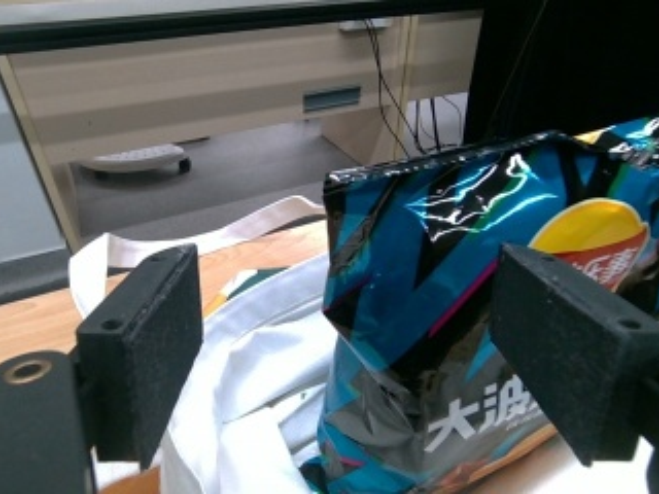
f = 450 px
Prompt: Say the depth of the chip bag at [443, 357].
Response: I'd estimate 14.2 centimetres.

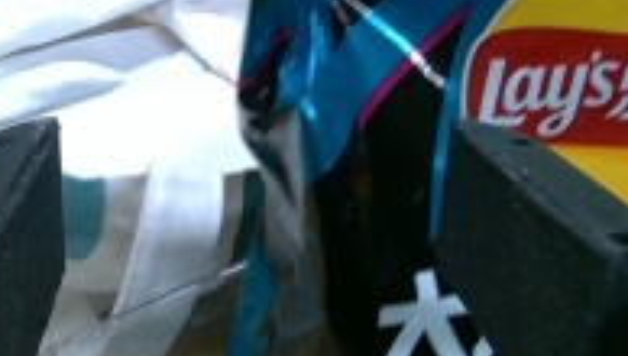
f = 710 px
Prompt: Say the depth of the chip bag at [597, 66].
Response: I'd estimate 15.8 centimetres.

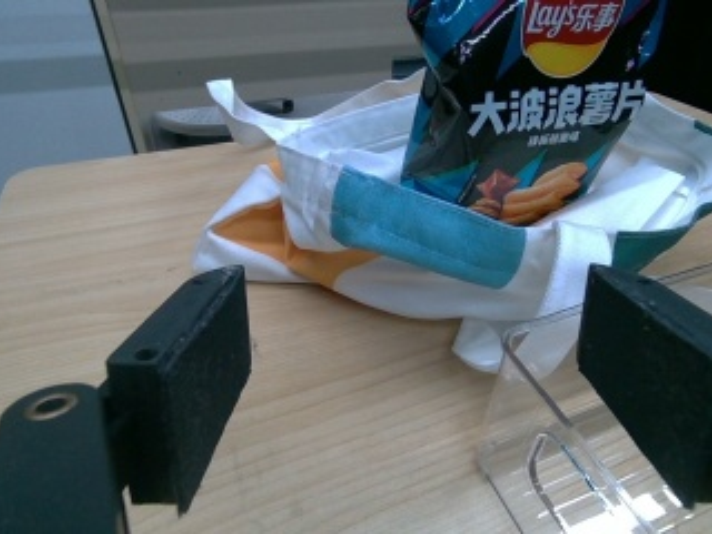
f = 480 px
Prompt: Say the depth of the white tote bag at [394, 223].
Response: I'd estimate 22.5 centimetres.

